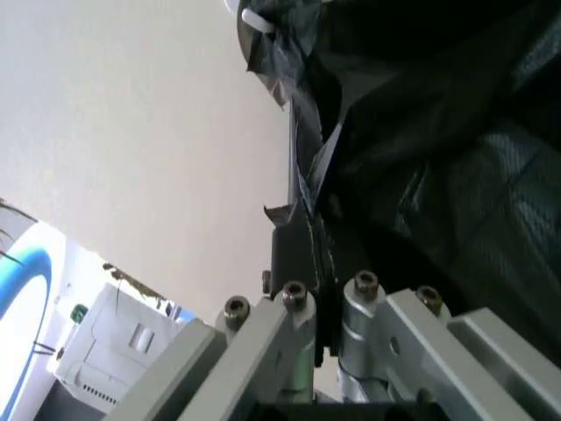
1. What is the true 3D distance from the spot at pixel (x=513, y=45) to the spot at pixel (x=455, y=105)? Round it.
Roughly 4 centimeters.
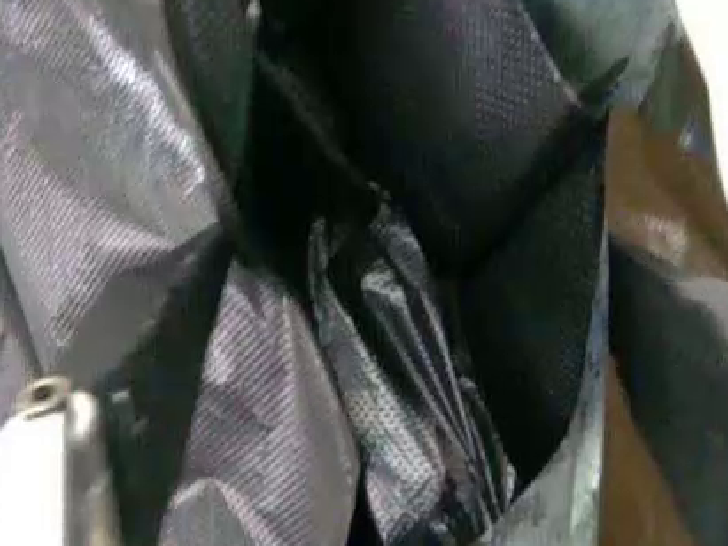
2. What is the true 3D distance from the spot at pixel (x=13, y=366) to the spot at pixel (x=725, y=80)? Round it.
Roughly 51 centimeters.
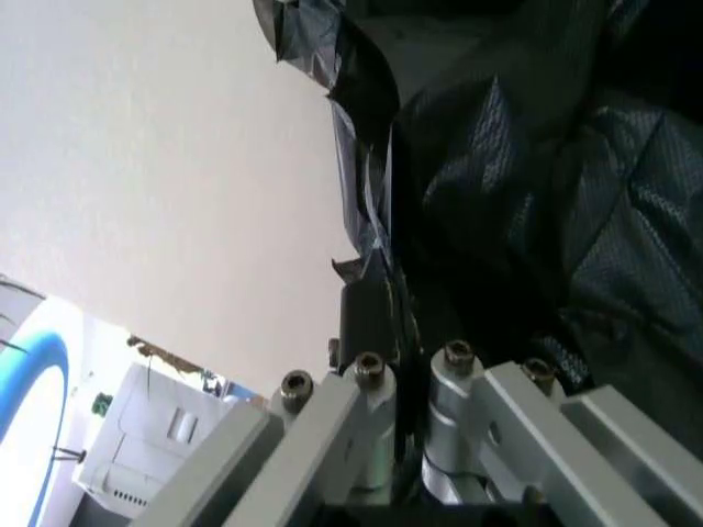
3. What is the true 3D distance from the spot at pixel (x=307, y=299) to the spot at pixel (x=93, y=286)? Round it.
Roughly 36 centimeters.
